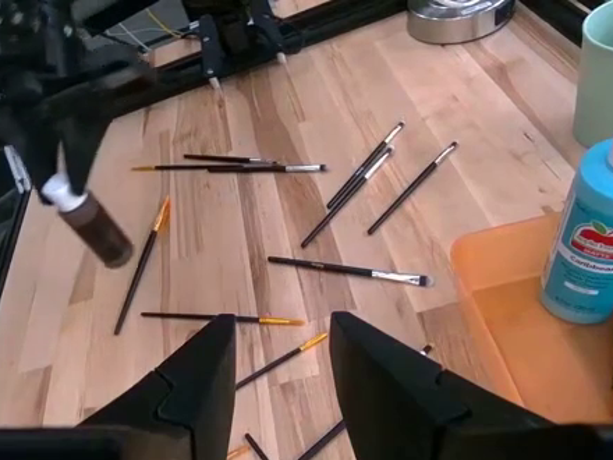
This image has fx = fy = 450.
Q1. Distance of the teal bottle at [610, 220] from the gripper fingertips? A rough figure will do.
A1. Around 0.23 m, I'd say.

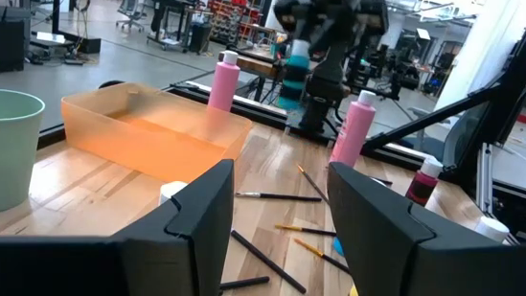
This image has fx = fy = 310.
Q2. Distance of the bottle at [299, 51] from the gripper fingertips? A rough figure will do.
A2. Around 0.35 m, I'd say.

